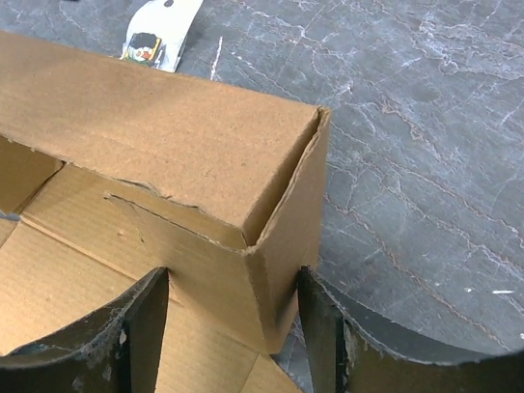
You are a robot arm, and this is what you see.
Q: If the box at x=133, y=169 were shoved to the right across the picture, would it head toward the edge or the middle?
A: The middle.
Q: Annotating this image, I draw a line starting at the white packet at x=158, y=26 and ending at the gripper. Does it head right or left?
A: Right.
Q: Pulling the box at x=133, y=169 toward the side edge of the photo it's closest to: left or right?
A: Left.
